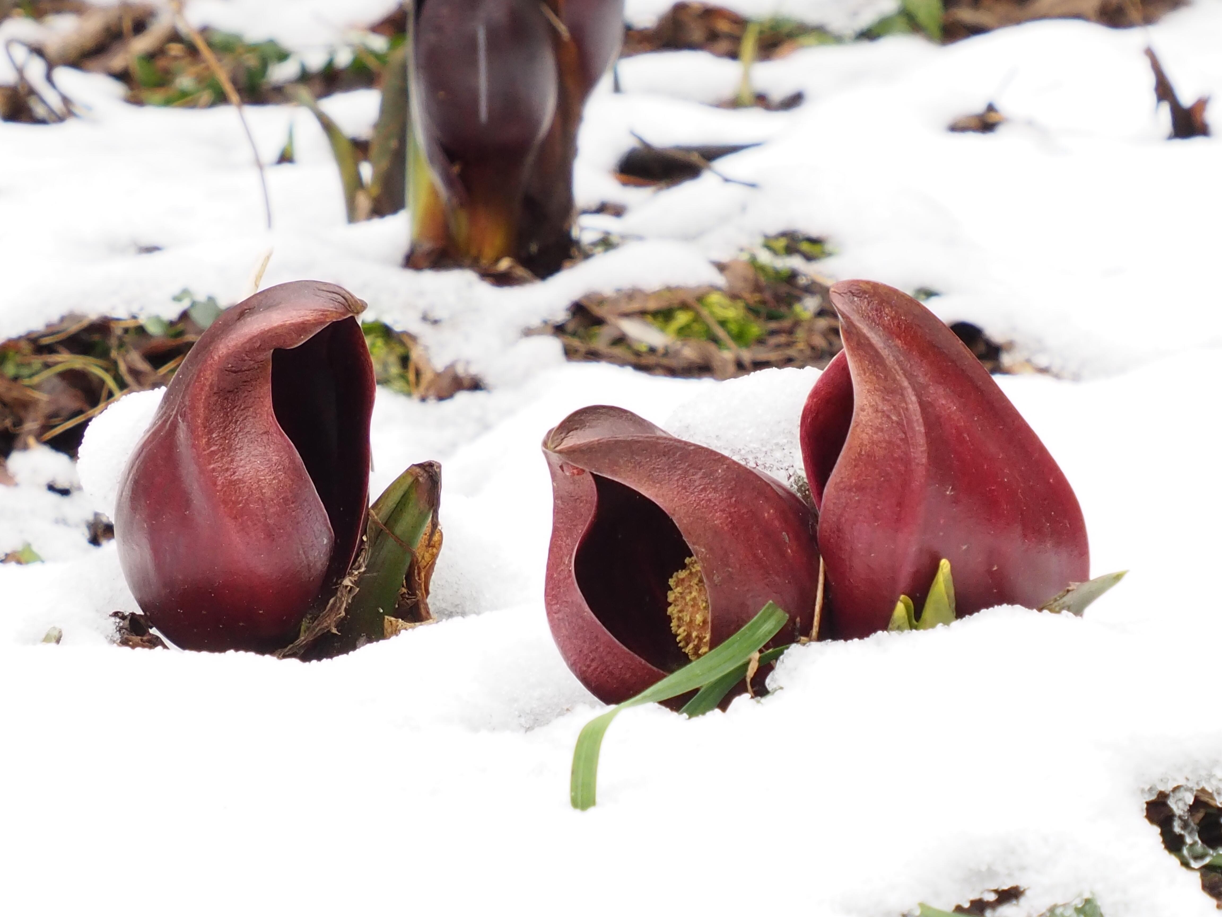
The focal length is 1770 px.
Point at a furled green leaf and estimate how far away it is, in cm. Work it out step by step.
Position in the image: (670, 690)
Edge pixels: (570, 783), (780, 609)
Apparent size = sqrt((780 - 570)^2 + (783 - 609)^2) = 273 px
Physical size ≈ 7.5 cm
Distance from the camera = focal length * physical size / apparent size = 1770 * 7.5 / 273 = 48.6 cm
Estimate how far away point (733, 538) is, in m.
0.503
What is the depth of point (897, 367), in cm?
49.3
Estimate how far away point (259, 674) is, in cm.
52.1
